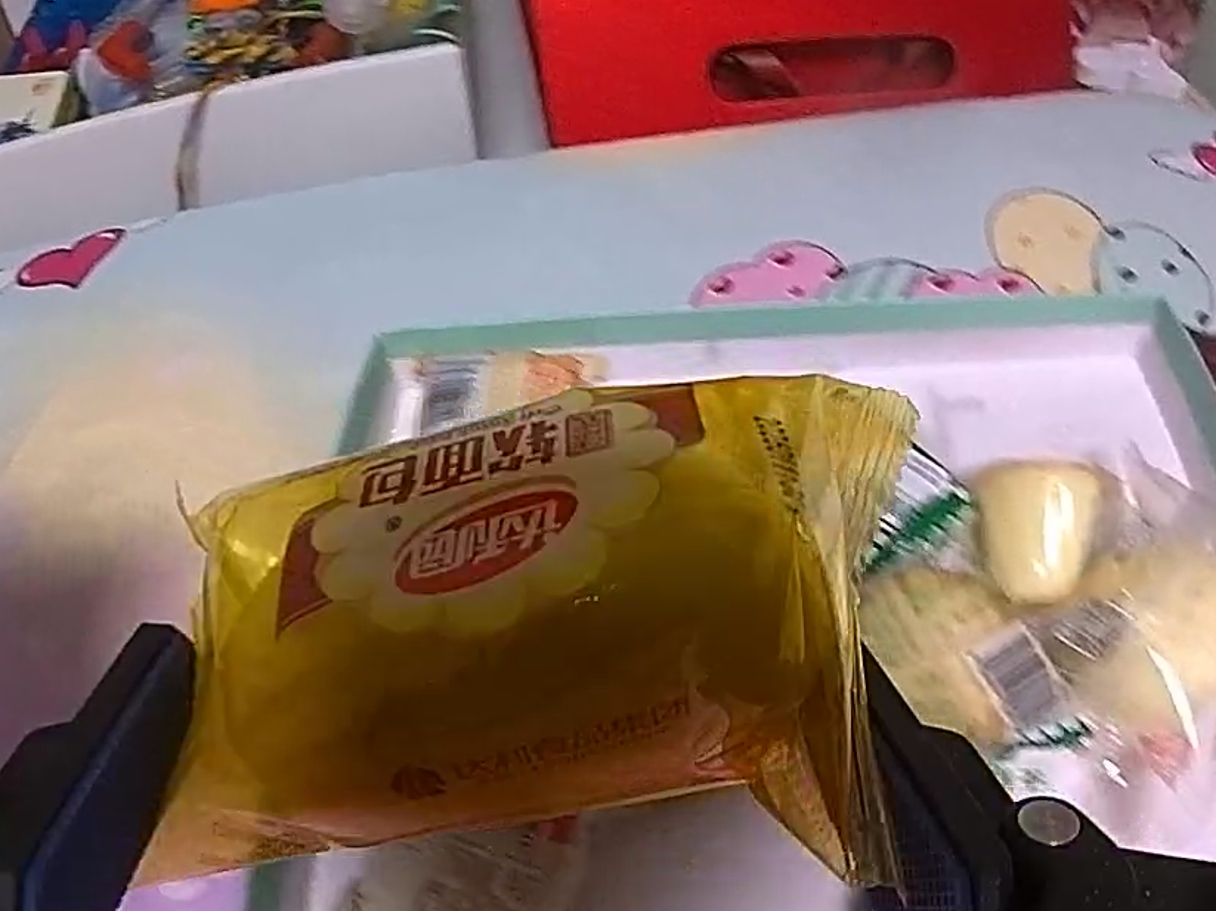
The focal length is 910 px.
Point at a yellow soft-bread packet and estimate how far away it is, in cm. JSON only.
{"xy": [529, 603], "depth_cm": 9.0}
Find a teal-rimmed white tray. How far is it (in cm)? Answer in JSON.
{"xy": [1194, 380], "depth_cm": 24.3}
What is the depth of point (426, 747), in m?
0.091
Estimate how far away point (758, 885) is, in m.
0.199
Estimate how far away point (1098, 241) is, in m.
0.314
